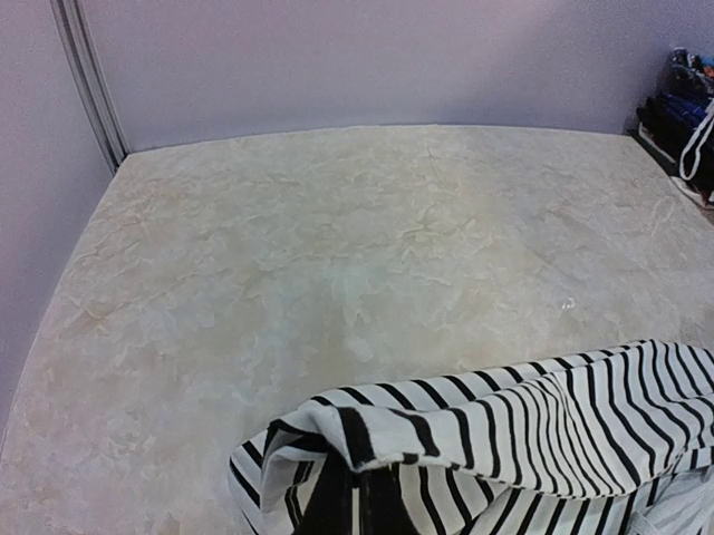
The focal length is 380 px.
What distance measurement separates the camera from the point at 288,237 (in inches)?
13.92

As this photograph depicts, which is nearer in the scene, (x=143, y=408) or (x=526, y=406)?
(x=526, y=406)

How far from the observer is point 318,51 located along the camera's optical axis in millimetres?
437

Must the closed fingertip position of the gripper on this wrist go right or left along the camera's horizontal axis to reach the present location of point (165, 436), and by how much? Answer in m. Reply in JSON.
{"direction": "left", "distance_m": 0.132}

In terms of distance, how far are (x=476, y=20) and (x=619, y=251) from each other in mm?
337

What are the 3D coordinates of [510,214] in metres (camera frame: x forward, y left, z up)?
(0.375, -0.164, 0.050)

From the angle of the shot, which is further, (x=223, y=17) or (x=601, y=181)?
(x=601, y=181)

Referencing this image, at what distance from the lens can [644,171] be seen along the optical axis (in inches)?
17.57

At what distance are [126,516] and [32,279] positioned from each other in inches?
10.97

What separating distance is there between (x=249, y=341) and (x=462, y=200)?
0.257 m

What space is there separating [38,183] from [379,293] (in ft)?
1.326

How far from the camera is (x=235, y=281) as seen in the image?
12.57 inches

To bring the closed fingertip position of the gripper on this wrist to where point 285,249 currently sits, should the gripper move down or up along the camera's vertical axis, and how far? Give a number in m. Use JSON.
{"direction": "up", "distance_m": 0.064}

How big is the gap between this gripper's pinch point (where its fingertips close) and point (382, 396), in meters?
0.139

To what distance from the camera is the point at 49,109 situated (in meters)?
0.338

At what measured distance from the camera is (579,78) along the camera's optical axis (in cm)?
46.8

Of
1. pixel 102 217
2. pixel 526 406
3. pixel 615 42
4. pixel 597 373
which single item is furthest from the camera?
pixel 615 42

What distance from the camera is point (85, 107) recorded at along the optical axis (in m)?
0.413

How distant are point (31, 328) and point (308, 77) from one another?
452mm

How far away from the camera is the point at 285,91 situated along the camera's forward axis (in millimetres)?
476

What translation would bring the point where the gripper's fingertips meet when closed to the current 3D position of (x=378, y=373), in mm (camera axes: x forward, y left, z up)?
(168, -17, -27)

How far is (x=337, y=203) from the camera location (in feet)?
1.270

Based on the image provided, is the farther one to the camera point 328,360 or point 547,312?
point 547,312

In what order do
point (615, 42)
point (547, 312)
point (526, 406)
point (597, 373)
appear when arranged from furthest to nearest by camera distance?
point (615, 42) → point (547, 312) → point (597, 373) → point (526, 406)

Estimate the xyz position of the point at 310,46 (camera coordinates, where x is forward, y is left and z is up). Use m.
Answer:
(0.431, 0.056, 0.276)

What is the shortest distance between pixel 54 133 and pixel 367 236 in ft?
1.345

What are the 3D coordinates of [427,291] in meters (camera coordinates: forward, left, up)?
(0.309, -0.061, -0.025)
